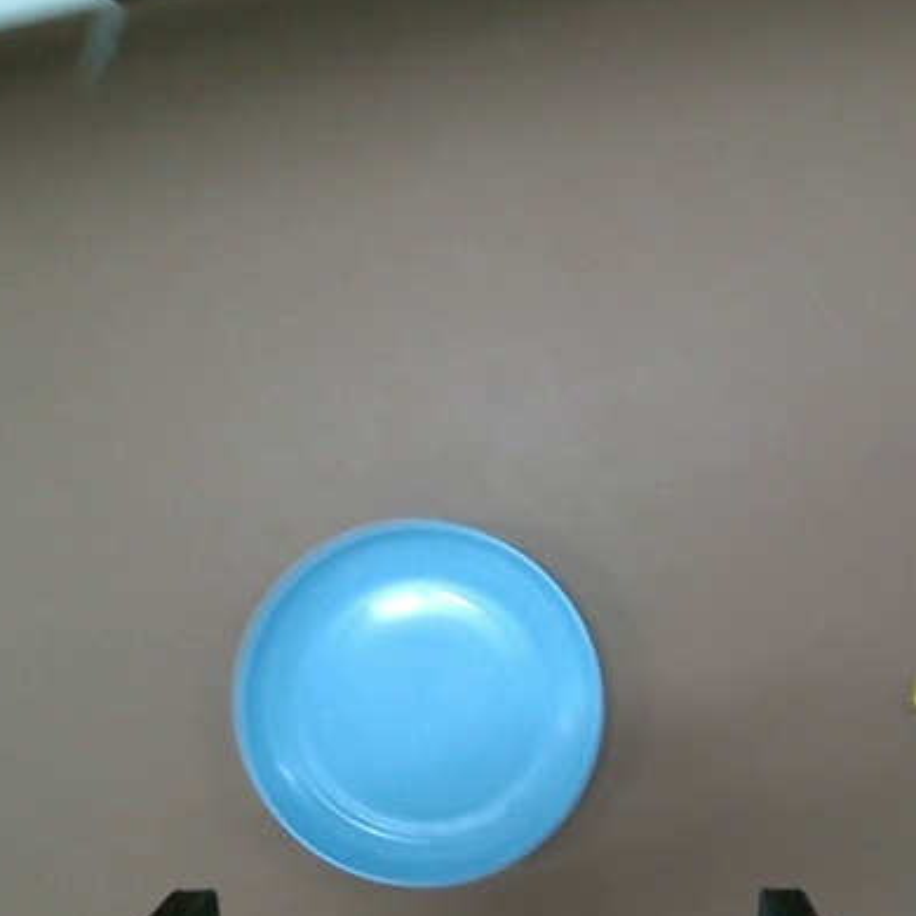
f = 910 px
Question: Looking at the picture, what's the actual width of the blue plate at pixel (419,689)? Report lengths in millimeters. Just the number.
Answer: 198

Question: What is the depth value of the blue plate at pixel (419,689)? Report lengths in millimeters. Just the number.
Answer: 508

